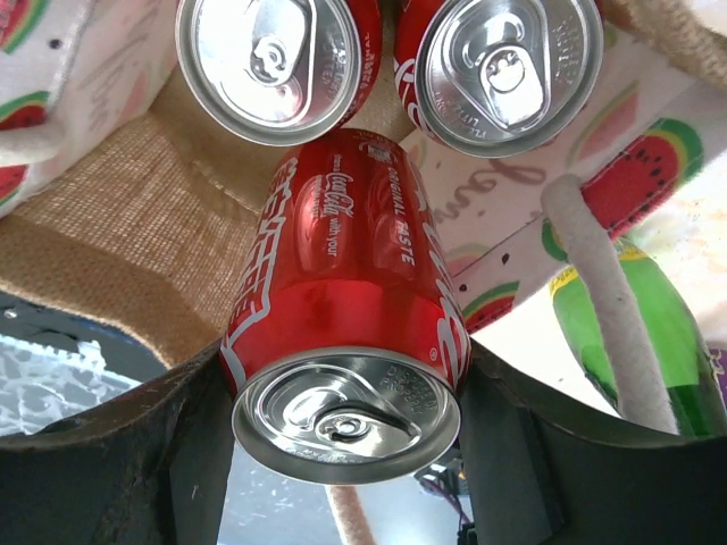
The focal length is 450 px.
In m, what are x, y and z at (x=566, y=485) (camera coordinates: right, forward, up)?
(0.031, 0.067, -0.032)

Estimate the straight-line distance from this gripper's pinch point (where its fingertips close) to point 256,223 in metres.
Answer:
0.139

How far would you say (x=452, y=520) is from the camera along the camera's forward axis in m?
0.606

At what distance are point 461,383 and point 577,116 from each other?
0.094 m

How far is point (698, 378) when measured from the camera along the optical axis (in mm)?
220

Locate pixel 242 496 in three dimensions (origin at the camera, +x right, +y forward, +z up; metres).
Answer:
(-0.155, 0.566, -0.282)

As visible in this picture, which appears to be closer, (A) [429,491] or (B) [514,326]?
(B) [514,326]

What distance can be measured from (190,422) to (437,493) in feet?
1.757

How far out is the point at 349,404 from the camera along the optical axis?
3.97 inches

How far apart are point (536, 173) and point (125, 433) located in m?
0.143

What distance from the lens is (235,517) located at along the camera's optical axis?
0.610 m

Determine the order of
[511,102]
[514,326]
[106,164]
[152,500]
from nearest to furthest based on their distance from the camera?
[152,500] < [511,102] < [106,164] < [514,326]

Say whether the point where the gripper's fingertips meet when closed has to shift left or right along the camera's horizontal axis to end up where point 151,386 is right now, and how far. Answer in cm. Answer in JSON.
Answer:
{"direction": "left", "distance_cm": 4.2}

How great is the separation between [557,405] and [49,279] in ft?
0.534

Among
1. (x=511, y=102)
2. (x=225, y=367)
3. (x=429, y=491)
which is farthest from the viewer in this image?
(x=429, y=491)

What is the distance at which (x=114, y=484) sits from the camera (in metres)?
0.065

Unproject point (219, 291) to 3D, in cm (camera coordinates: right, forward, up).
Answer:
(-6.5, 20.3, -0.7)

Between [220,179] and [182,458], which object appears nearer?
[182,458]

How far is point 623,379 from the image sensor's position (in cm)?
10.6

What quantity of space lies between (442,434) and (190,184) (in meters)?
0.184

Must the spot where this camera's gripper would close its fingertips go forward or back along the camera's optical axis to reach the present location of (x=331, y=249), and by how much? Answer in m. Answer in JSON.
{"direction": "back", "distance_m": 0.039}

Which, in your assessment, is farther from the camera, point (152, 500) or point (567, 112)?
point (567, 112)

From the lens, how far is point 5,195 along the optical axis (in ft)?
0.468

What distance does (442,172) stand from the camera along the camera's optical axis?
19.9cm

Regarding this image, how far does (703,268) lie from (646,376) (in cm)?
28.7

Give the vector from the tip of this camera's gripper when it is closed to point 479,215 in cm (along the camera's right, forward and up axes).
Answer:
(4.9, 2.5, 4.4)

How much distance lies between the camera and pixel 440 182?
0.199 meters
